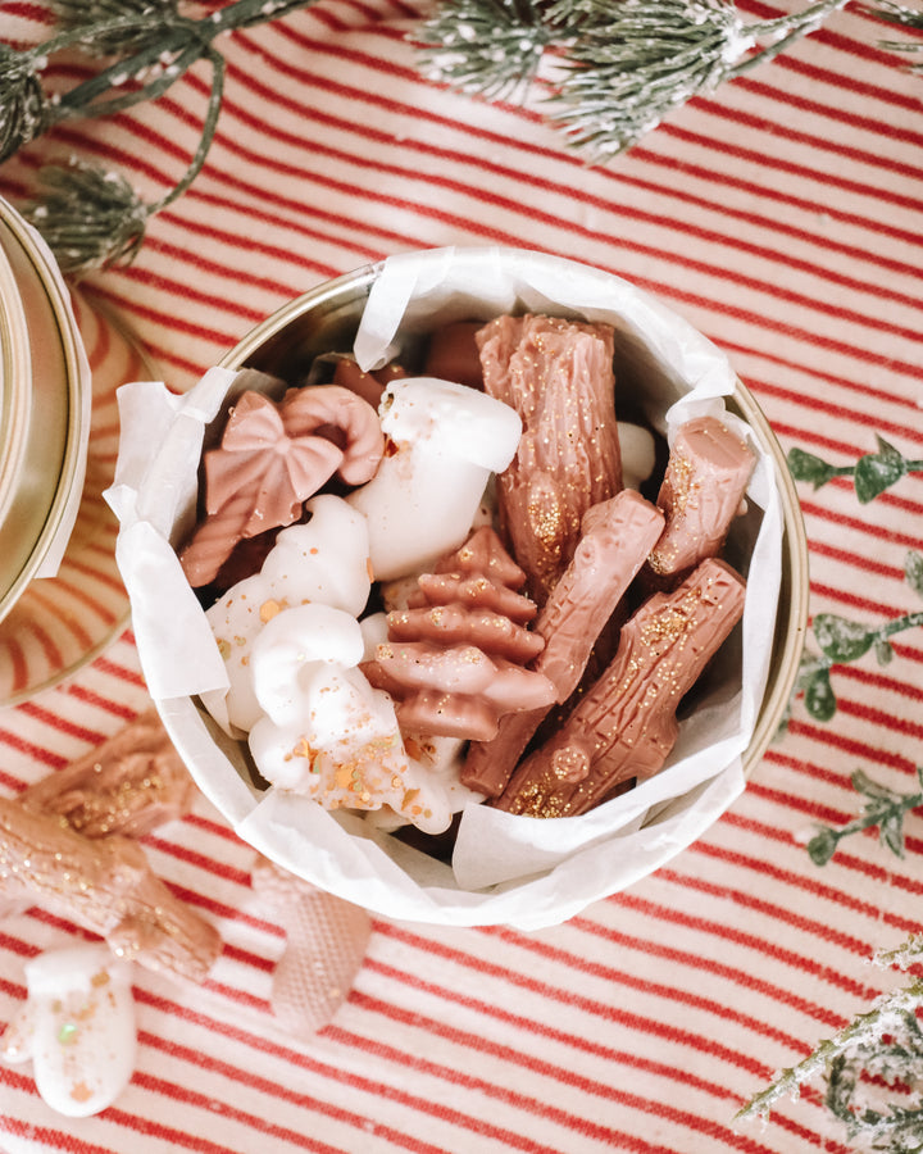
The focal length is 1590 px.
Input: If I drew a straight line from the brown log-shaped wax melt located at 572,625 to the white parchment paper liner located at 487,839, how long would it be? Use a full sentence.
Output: The brown log-shaped wax melt located at 572,625 and the white parchment paper liner located at 487,839 sit about 3.3 cm from each other.
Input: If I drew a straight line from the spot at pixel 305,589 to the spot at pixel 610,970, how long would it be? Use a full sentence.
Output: The spot at pixel 305,589 and the spot at pixel 610,970 sit about 9.2 cm from each other.
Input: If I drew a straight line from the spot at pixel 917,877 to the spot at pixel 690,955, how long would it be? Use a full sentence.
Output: The spot at pixel 917,877 and the spot at pixel 690,955 sit about 4.1 cm from each other.
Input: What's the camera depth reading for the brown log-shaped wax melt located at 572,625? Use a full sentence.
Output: The brown log-shaped wax melt located at 572,625 is at a depth of 22.2 cm.
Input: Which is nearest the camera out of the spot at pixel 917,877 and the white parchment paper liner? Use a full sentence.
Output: Comparing the spot at pixel 917,877 with the white parchment paper liner, the nearer to the camera is the white parchment paper liner.
